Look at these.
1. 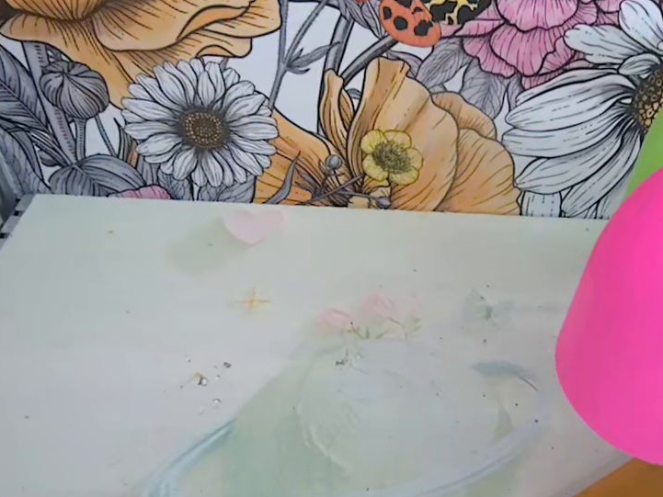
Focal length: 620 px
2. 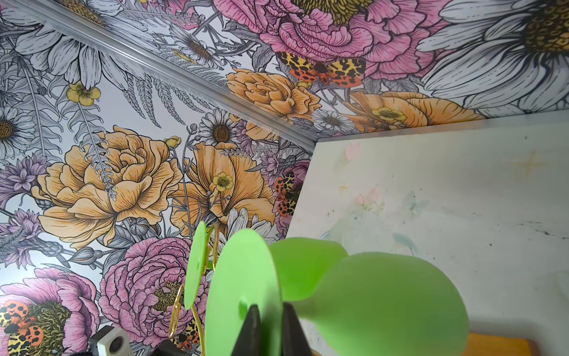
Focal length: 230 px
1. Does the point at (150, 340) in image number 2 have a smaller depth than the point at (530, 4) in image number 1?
no
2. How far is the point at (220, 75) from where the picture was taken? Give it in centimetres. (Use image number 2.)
58.4 cm
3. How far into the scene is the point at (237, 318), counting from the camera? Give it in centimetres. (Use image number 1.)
52.1 cm
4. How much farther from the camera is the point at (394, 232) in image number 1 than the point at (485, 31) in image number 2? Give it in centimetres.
34.5 cm
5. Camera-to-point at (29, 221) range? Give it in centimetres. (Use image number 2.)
52.3 cm
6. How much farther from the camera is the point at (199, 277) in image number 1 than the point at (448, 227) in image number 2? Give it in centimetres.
20.0 cm
